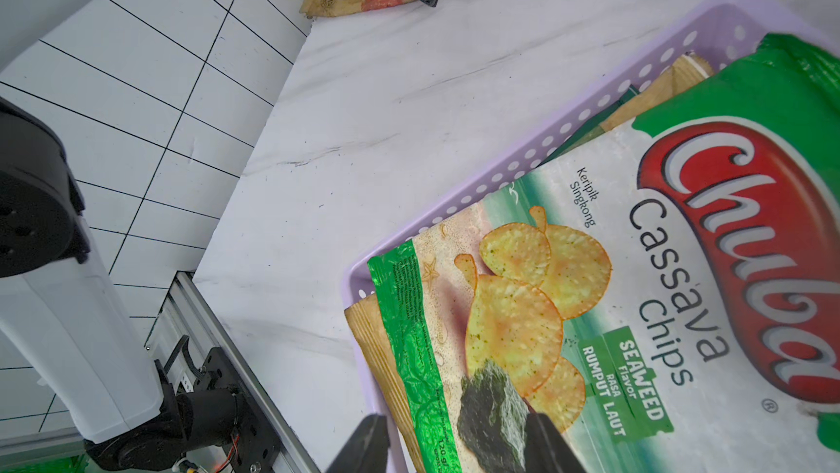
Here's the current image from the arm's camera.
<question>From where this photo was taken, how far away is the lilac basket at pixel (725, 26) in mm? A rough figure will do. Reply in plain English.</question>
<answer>The camera's distance to the lilac basket comes out to 201 mm.</answer>
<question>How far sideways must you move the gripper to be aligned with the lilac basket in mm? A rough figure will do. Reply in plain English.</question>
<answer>Lining my fingers up with the lilac basket takes a sideways move of 165 mm right.</answer>
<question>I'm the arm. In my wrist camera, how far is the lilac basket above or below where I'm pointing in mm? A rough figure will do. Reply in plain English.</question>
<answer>Seen from the wrist camera, the lilac basket sits off the gripper axis vertically, at 110 mm up.</answer>
